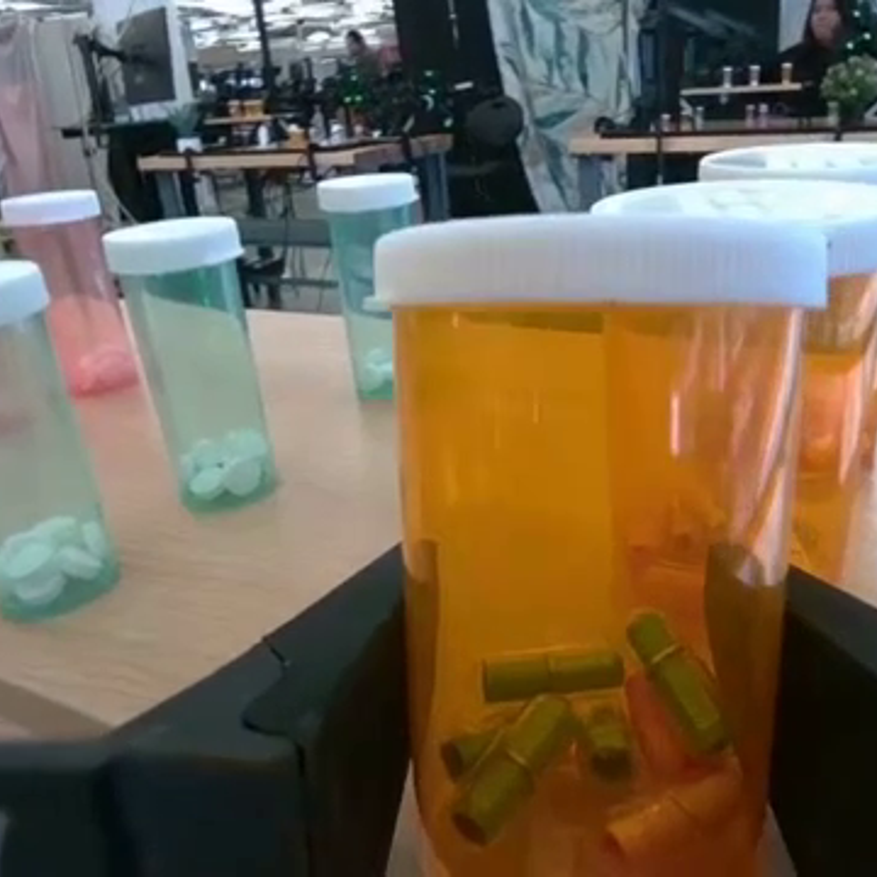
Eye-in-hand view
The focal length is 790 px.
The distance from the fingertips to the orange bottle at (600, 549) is 36mm.
